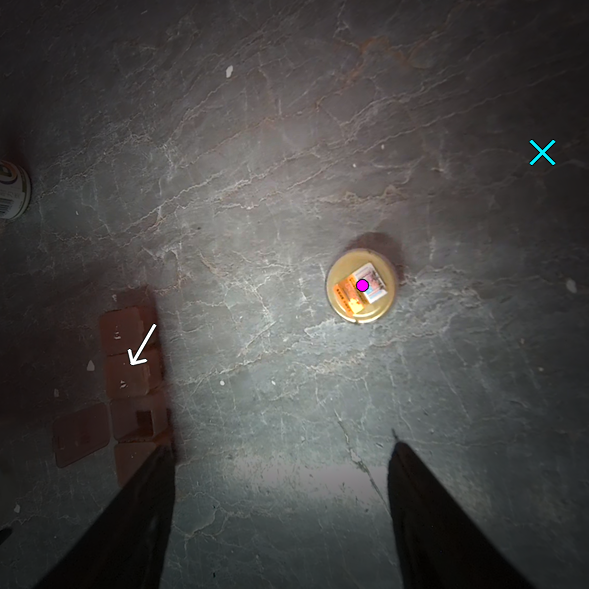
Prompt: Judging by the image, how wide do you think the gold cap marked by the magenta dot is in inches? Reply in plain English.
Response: A gripper closing on the gold cap marked by the magenta dot needs an opening of about 1.5 in.

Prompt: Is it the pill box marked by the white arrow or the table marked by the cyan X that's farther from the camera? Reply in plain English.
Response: Comparing the table marked by the cyan X and the pill box marked by the white arrow, the more distant object is the pill box.

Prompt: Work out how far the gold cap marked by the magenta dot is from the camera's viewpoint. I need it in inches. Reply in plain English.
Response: From the viewpoint of this photo, the gold cap marked by the magenta dot is 7.6 in away.

